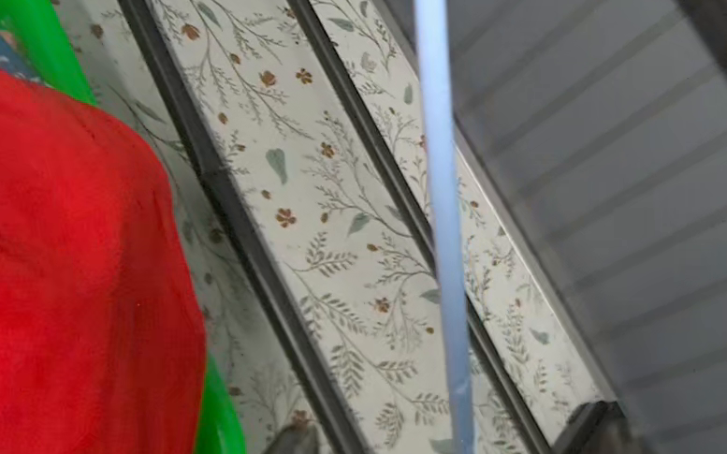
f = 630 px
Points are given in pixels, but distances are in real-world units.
What is the direct line distance between point (355, 432) and point (564, 411)? Answer in a sentence. Between point (355, 432) and point (564, 411), the distance is 0.254 m.
Less than 1 m from the camera: is that where point (468, 102) is? yep
So how far away from us is point (184, 11) in this picture? Answer in a sentence. Point (184, 11) is at a depth of 0.553 m.
What's the z-distance of point (176, 270) from the camera? Answer in a sentence. The camera is separated from point (176, 270) by 0.292 m.
